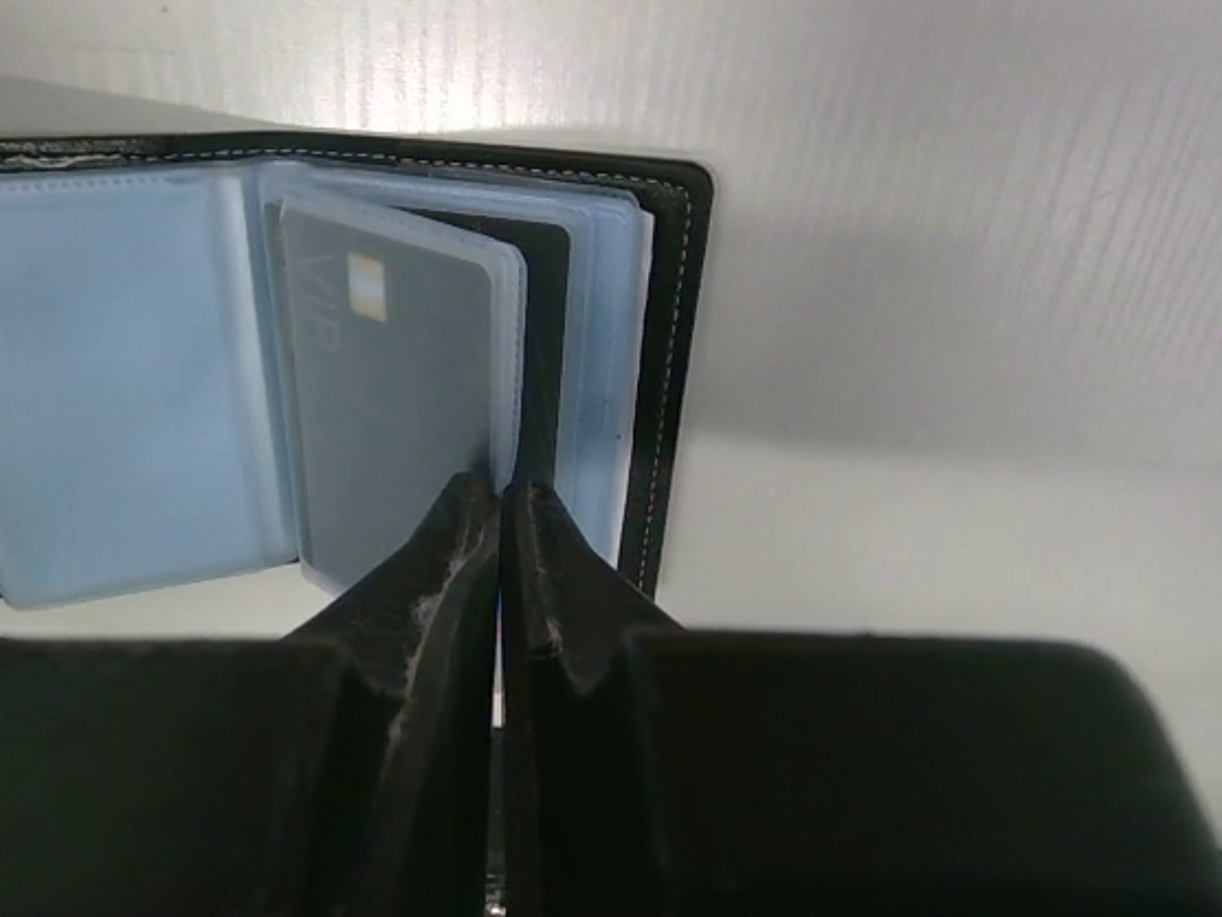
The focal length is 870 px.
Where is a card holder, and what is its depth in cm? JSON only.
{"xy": [104, 313], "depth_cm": 16.0}
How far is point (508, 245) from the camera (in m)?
0.139
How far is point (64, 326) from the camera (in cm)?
15.9
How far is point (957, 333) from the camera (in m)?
0.162
